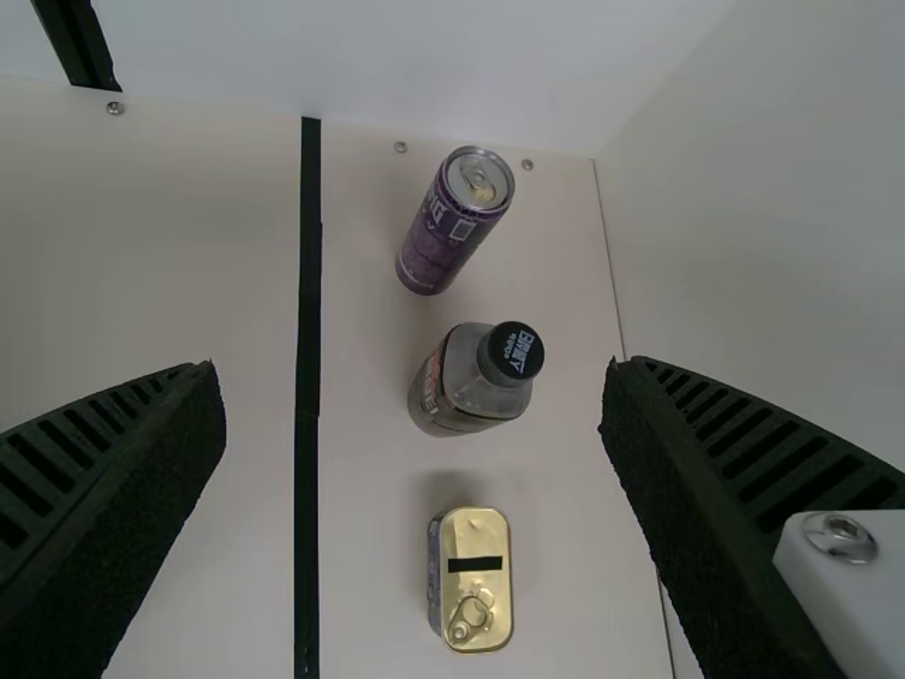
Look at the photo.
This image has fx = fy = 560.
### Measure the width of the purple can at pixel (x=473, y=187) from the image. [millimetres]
Maybe 51 mm.

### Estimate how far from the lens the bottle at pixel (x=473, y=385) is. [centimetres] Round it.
Roughly 36 cm from the viewpoint.

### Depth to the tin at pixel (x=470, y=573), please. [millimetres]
410 mm.

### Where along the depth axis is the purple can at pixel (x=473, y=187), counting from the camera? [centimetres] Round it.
Estimated at 39 cm.

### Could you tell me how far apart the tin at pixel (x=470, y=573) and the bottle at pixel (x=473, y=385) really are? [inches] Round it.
approx 6 in

